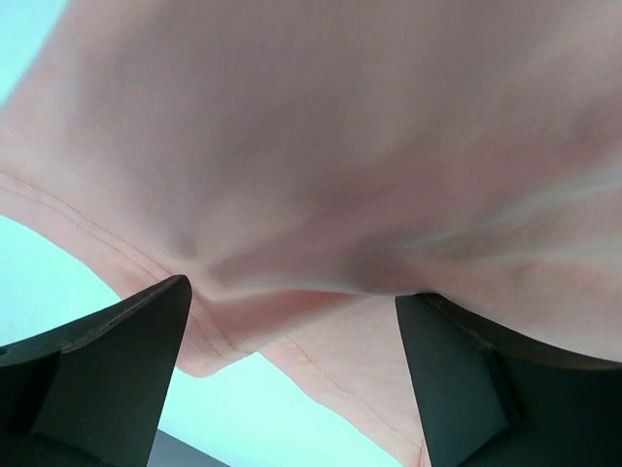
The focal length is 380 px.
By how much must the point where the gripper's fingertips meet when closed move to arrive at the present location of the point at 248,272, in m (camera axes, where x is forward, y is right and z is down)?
(0.000, -0.018, -0.004)

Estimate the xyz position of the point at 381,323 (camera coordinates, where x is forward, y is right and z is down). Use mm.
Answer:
(162, 32, 36)

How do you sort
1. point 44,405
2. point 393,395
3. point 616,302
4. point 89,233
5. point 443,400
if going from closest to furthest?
point 44,405, point 443,400, point 616,302, point 89,233, point 393,395

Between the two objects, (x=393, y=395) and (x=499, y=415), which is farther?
(x=393, y=395)

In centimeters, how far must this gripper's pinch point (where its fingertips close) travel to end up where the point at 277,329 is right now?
2.7

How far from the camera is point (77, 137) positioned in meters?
0.129

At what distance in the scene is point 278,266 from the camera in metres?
0.142

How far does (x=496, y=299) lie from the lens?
0.431ft

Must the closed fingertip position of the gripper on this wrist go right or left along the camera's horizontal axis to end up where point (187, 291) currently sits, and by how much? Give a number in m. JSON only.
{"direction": "left", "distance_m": 0.042}

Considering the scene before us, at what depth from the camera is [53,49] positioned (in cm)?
10.7

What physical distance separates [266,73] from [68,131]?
0.249 ft

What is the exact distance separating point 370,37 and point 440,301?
0.074 meters

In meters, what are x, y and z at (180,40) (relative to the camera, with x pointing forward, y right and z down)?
(0.099, -0.033, -0.053)

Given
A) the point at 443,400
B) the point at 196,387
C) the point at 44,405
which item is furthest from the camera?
the point at 196,387

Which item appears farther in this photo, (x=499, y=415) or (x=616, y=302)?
(x=616, y=302)

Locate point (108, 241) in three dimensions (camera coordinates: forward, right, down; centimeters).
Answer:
(16.3, -8.6, 0.1)

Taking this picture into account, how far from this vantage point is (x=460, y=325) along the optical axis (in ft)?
0.303

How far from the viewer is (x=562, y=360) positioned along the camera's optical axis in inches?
2.55

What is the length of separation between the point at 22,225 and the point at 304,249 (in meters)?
0.127

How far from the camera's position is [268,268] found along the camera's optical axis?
0.474ft

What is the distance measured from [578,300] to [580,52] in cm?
8.2

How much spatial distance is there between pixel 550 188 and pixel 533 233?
0.057ft

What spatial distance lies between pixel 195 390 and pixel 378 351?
143 millimetres

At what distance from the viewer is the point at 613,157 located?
9.2 centimetres

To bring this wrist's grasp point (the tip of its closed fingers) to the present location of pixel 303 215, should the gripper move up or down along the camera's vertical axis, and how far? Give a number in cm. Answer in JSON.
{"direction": "up", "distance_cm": 2.5}

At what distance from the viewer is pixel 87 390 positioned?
8.1cm

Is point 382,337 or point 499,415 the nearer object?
point 499,415
